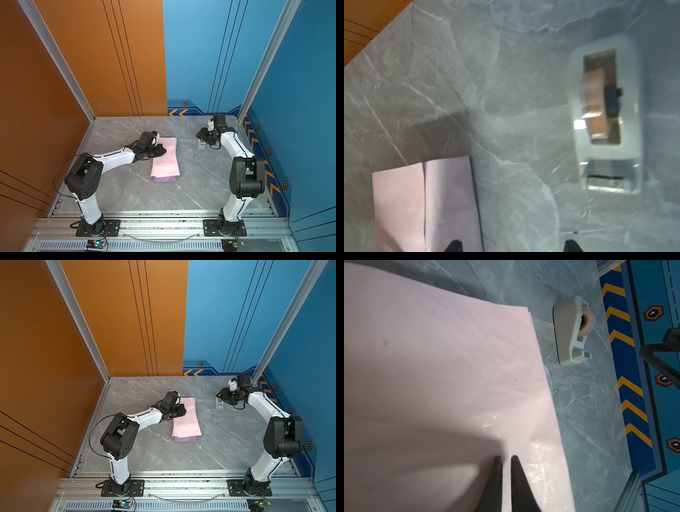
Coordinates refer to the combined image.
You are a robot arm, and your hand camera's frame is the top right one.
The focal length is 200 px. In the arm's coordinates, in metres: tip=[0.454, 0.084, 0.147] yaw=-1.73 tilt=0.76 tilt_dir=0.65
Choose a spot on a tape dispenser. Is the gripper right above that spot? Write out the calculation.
Tape dispenser: at (605, 116)
Where the gripper would land: (586, 190)
Error right in the image: about 0.028 m
Error up in the image: about 0.064 m
Image right, in the arm's axes = (cos(yaw), sin(yaw)) = (cos(-1.73), sin(-1.73)) = (-0.159, -0.987)
Image up, in the arm's axes = (-sin(yaw), cos(yaw)) = (0.987, -0.159)
Move = error right * image right + error up * image up = 0.028 * (-0.159, -0.987) + 0.064 * (0.987, -0.159) = (0.059, -0.038) m
Goal = tip + move = (0.454, 0.084) + (0.059, -0.038) = (0.513, 0.046) m
Distance to move = sqrt(0.059^2 + (-0.038)^2) = 0.070 m
Lined up (within 0.02 m)? 0.070 >= 0.02, so no
